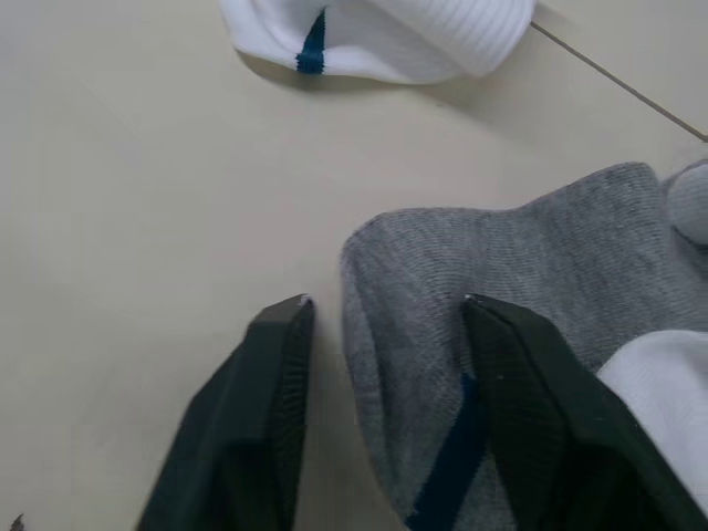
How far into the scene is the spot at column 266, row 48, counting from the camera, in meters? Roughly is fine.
0.14 m.
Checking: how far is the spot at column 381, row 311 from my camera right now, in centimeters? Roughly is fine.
9 cm.
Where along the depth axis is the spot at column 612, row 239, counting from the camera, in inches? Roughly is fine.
4 in.
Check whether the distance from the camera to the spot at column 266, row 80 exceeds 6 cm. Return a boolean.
True
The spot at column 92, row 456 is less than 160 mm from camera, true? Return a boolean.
True
